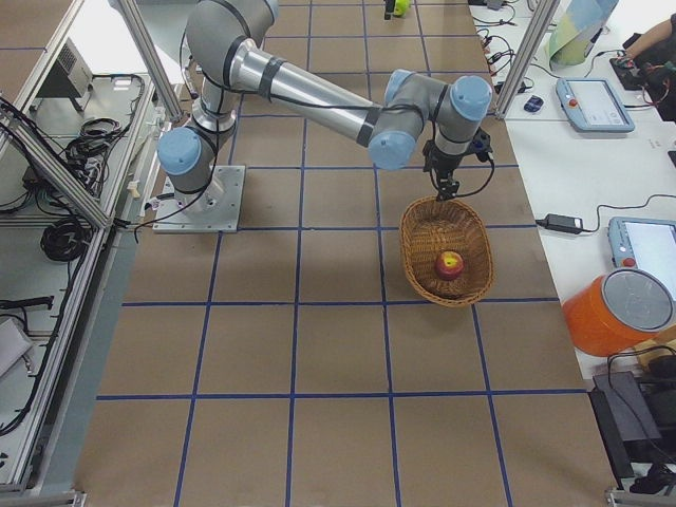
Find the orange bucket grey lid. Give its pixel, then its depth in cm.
(617, 312), 91.0 cm
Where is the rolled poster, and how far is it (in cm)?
(579, 25), 148.6 cm
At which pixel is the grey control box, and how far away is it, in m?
(70, 76), 2.199 m
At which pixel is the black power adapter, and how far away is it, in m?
(554, 222), 1.257 m
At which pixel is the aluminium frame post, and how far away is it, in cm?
(539, 22), 110.2 cm
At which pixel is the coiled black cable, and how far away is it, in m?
(63, 240), 1.995 m
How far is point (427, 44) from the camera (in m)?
1.629
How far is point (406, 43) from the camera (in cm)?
163.5
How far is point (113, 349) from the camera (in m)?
1.008
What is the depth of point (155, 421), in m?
0.920
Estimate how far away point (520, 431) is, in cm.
90.4
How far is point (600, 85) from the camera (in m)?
1.574
